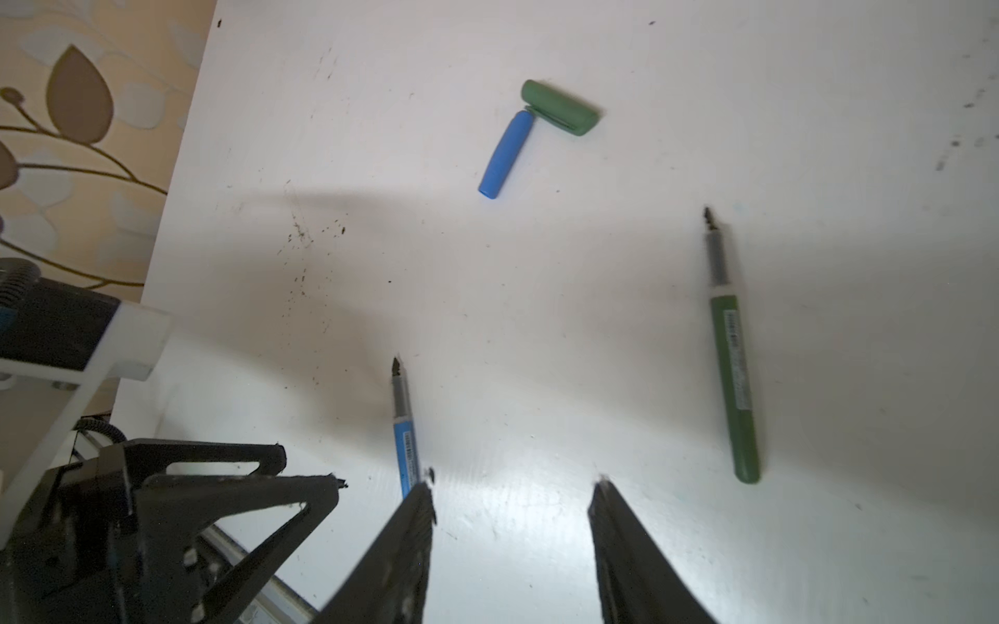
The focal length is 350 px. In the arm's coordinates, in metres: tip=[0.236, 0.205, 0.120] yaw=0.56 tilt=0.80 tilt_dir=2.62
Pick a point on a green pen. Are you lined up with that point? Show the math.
Green pen: at (726, 321)
Where the gripper would land, going straight down: (595, 442)
Offset right in the image ≈ 0.067 m
Offset up in the image ≈ 0.056 m
Image right, in the arm's axes = (cos(yaw), sin(yaw)) = (cos(0.56), sin(0.56)) = (0.847, 0.531)
Image up, in the arm's axes = (-sin(yaw), cos(yaw)) = (-0.531, 0.847)
Move = offset right · image right + offset up · image up = 0.067 · (0.847, 0.531) + 0.056 · (-0.531, 0.847) = (0.027, 0.083) m
Target = tip + move = (0.236, 0.205) + (0.027, 0.083) = (0.263, 0.288) m
Length of the move = √(0.027² + 0.083²) = 0.087 m
Lined up (within 0.02 m)? 0.087 ≥ 0.02, so no
